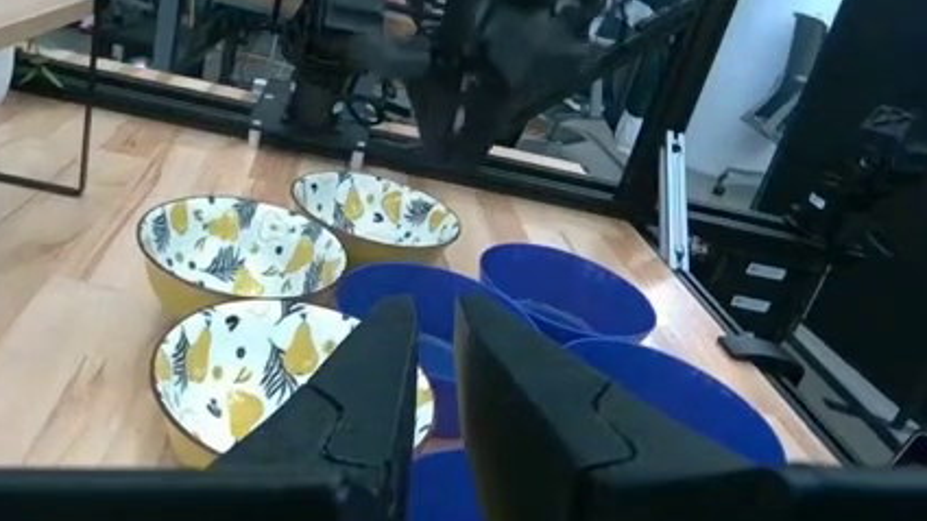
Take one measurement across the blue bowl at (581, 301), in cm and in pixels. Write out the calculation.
Real size ~ 12.6 cm
Opposite edges: (480, 260), (647, 334)
Apparent size = sqrt((647 - 480)**2 + (334 - 260)**2) = 183 px
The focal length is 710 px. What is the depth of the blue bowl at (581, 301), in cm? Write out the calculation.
Distance = focal length * real size / apparent size = 710 * 12.6 / 183 = 48.9 cm
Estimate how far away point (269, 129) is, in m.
0.74
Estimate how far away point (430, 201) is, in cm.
56.6
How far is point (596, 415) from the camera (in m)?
0.07
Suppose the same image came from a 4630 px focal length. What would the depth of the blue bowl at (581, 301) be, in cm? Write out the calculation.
Distance = focal length * real size / apparent size = 4630 * 12.6 / 183 = 318.8 cm
